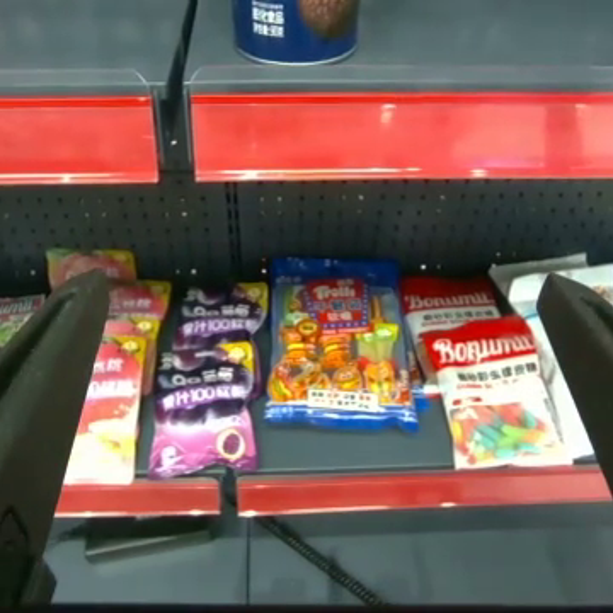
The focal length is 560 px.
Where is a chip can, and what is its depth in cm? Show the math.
Pixel: (295, 33)
Edge pixels: (235, 32), (356, 32)
Size in the image = 356 − 235 = 121 px
Real size ≈ 6.0 cm
Distance = focal length × real size / size in the image = 560 × 6.0 / 121 = 27.8 cm
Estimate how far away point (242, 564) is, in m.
0.88
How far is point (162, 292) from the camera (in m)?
0.72
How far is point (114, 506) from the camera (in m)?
0.57
